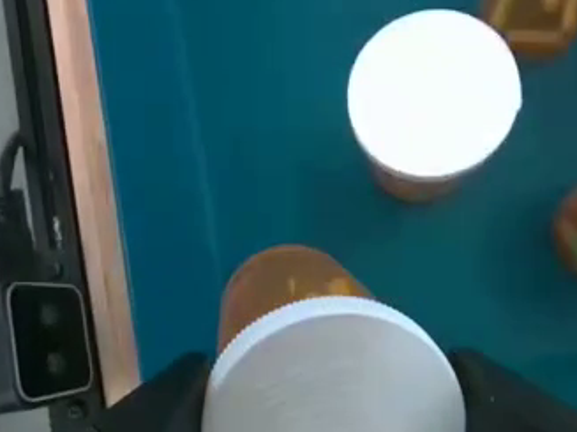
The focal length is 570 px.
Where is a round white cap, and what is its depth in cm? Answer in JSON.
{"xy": [334, 413], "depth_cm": 9.3}
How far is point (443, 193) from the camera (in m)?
0.199
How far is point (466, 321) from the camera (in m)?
0.213
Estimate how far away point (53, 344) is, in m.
0.216
